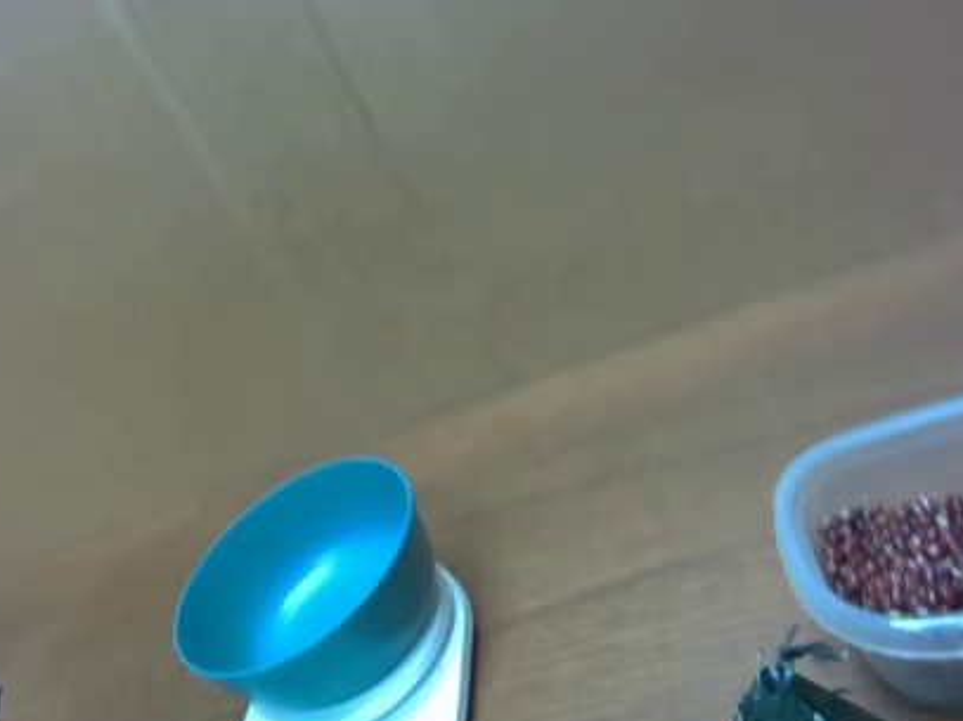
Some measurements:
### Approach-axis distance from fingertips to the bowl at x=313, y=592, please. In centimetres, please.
35.5 cm.

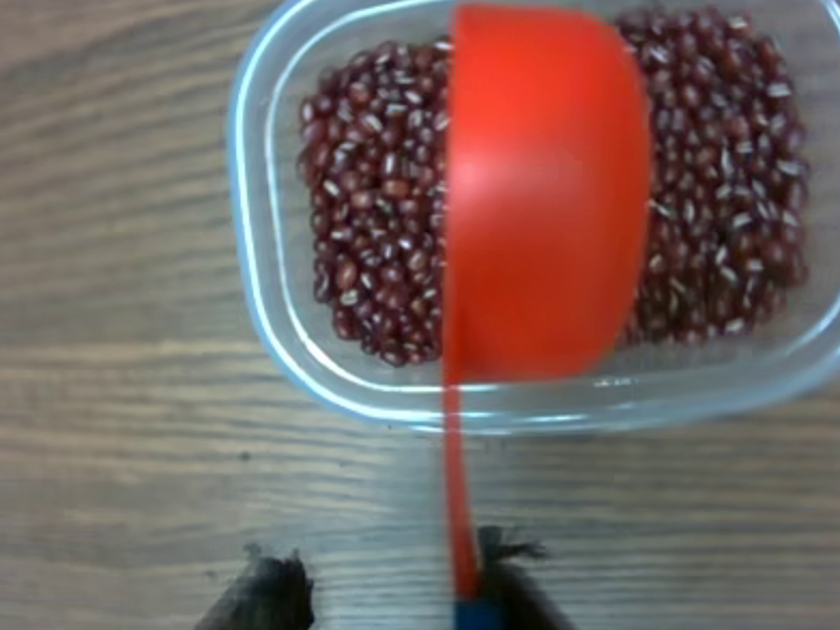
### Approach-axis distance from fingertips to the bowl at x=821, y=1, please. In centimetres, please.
10.5 cm.

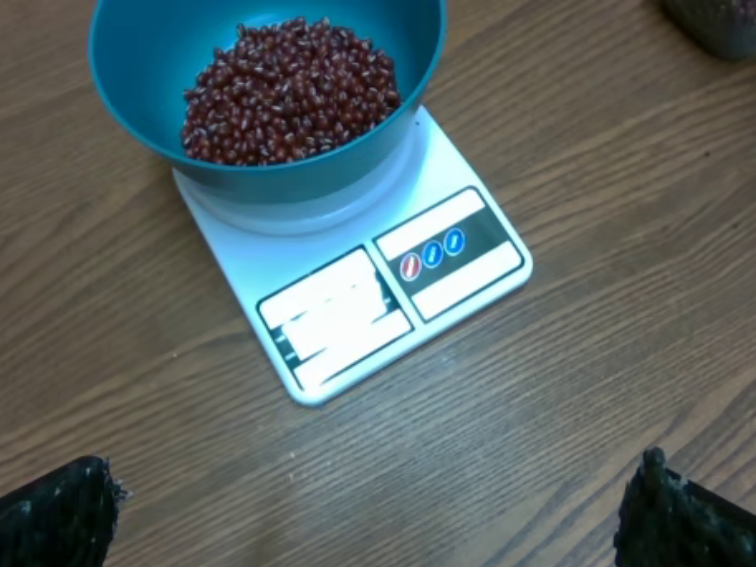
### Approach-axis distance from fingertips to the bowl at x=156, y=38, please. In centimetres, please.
24.5 cm.

